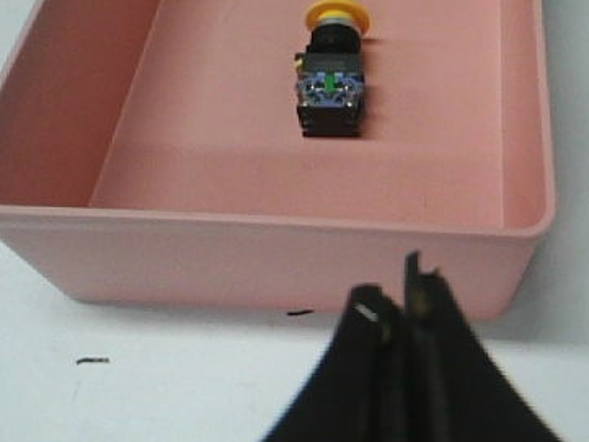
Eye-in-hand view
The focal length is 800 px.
Input: How much more must the gripper move forward for its fingers to be level with the salmon plastic bin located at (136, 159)?
A: 12.4 inches
B: 6.2 inches
Output: A
Input: gripper has to go left to reach the salmon plastic bin?
A: Yes
B: No
Output: A
